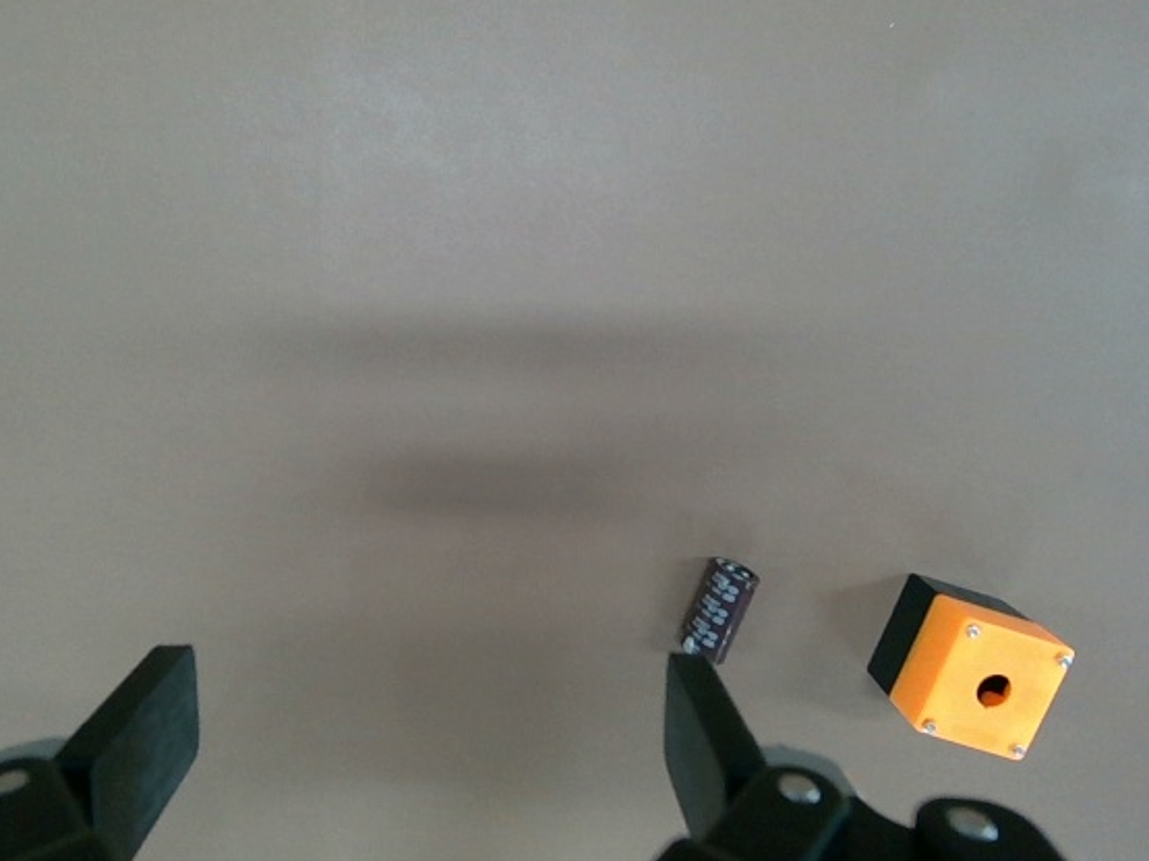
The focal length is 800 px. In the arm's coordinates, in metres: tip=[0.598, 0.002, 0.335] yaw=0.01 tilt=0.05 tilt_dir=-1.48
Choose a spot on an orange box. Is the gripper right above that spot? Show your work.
Orange box: at (974, 667)
Where the gripper would land: (466, 389)
Error right in the image ≈ 0.297 m
Error up in the image ≈ -0.164 m
Image right, in the arm's axes = (cos(yaw), sin(yaw)) = (cos(0.01), sin(0.01)) = (1.000, 0.010)
Image up, in the arm's axes = (-sin(yaw), cos(yaw)) = (-0.010, 1.000)
Move = error right · image right + error up · image up = 0.297 · (1.000, 0.010) + (-0.164) · (-0.010, 1.000) = (0.299, -0.161) m
Goal = tip + move = (0.598, 0.002) + (0.299, -0.161) = (0.897, -0.159) m
Distance to move = √(0.299² + (-0.161)²) = 0.340 m
Lined up (within 0.02 m)? 0.340 ≥ 0.02, so no
